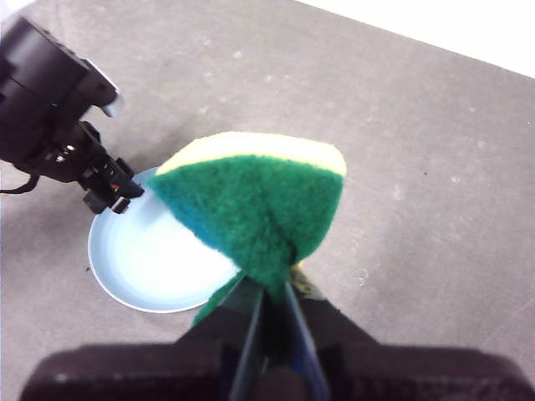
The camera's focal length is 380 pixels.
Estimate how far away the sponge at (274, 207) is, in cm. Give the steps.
Actual size ≈ 4.8 cm
Edge pixels: (196, 236), (342, 183)
Size in pixels = √((342 − 196)² + (236 − 183)²) = 155 px
Distance from the camera = focal length × actual size ÷ size in pixels = 380 × 4.8 ÷ 155 = 11.8 cm
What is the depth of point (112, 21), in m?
0.713
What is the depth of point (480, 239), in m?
0.480
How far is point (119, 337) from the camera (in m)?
0.414
